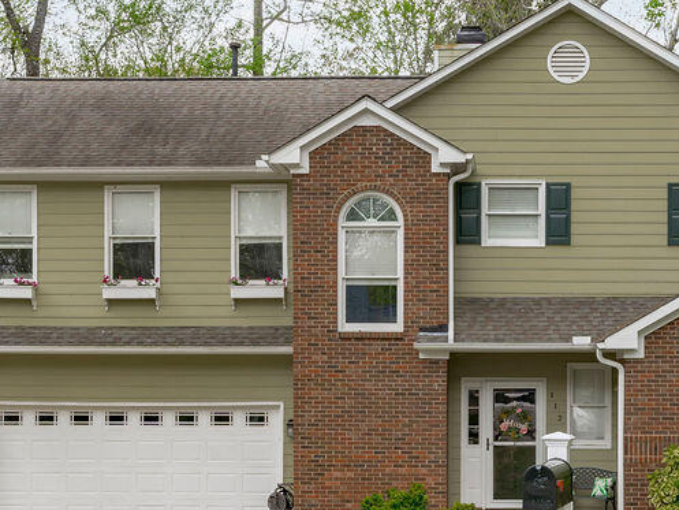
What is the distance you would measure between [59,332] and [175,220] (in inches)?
95.8

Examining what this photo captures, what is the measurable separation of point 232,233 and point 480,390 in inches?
175

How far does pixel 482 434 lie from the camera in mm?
16960

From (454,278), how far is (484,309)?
0.65 m

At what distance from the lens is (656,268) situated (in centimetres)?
1714

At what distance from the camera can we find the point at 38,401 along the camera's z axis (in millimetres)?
17918

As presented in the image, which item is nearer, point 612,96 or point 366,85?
point 612,96

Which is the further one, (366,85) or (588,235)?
(366,85)

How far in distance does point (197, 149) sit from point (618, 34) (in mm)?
6584

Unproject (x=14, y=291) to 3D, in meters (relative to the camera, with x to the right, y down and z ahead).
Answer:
(-4.93, 0.56, 17.87)

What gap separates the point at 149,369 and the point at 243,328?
5.19ft

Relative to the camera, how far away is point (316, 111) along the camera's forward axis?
19620 mm

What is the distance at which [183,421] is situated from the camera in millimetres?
17945

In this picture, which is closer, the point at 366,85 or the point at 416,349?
the point at 416,349

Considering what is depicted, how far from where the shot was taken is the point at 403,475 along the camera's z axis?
629 inches

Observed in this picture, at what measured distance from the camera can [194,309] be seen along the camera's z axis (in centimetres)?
1791

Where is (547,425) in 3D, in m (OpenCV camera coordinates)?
(3.03, 2.49, 16.91)

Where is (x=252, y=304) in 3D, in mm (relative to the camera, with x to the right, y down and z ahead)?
(-1331, 751, 17860)

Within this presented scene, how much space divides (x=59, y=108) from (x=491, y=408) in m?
8.84

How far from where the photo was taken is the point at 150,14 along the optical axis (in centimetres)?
3131

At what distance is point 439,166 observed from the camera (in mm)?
16263
